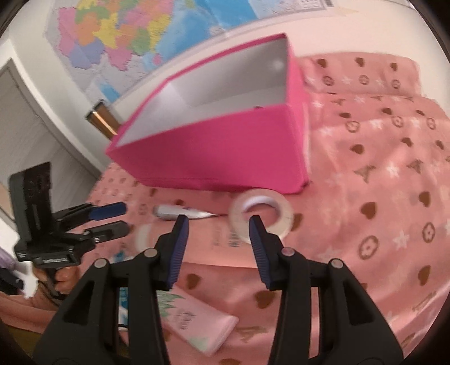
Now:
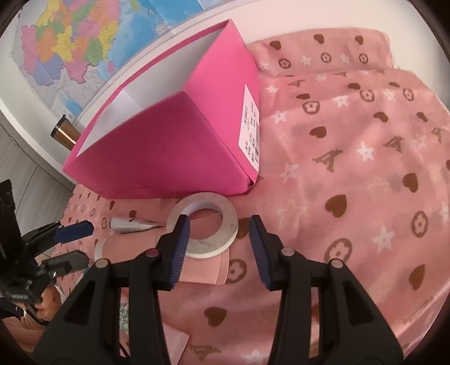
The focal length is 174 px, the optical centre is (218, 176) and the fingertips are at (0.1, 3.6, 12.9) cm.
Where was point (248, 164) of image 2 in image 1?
[305, 169]
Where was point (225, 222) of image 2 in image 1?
[282, 216]
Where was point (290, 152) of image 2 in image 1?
[335, 162]
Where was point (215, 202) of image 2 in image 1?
[273, 198]
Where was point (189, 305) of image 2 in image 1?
[240, 288]
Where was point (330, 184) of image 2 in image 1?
[365, 193]
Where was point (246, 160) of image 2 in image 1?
[305, 166]
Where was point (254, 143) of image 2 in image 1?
[308, 152]
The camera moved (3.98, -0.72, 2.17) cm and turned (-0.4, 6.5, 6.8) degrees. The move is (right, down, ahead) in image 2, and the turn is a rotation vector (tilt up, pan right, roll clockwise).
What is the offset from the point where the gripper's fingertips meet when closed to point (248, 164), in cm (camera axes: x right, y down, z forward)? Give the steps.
Match in image 1: (305, 169)
Lens distortion: too large to triangulate
Depth: about 13.1 cm
Right of the camera = (x - centre x) * depth / focal length = (248 - 218) * 13.1 / 174 = 2.3 cm
Down from the camera = (y - centre y) * depth / focal length = (164 - 176) * 13.1 / 174 = -0.9 cm
From the fingertips = (right, down, depth) - fingertips = (2.3, -0.9, 13.1) - (0.1, 3.6, 12.9) = (2.2, -4.5, 0.2) cm
Between the fingers? no
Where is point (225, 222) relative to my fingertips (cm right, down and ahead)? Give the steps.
Match in image 1: (282, 216)
Lens distortion: too large to triangulate
Depth: about 13.1 cm
Right of the camera = (x - centre x) * depth / focal length = (225 - 218) * 13.1 / 174 = 0.5 cm
Down from the camera = (y - centre y) * depth / focal length = (222 - 176) * 13.1 / 174 = 3.5 cm
From the fingertips = (right, down, depth) - fingertips = (0.5, 3.5, 13.1) - (0.1, 3.6, 12.9) = (0.4, -0.1, 0.2) cm
Between the fingers? yes
